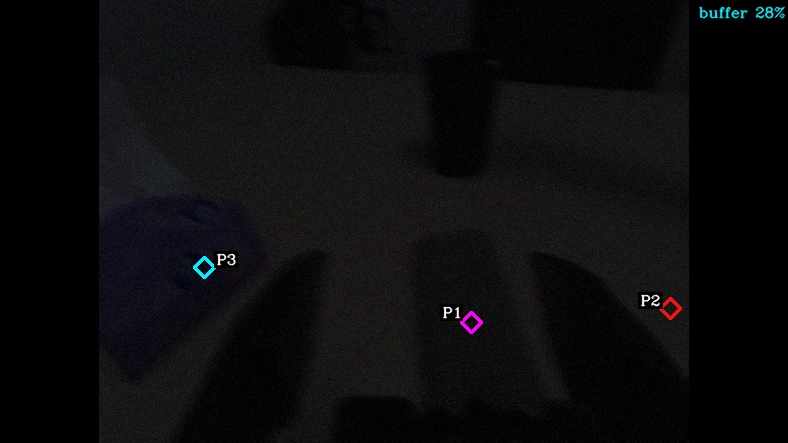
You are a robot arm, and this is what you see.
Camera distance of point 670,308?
0.232m
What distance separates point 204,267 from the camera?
0.242m
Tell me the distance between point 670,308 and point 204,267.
0.308m
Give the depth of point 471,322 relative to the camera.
0.205m
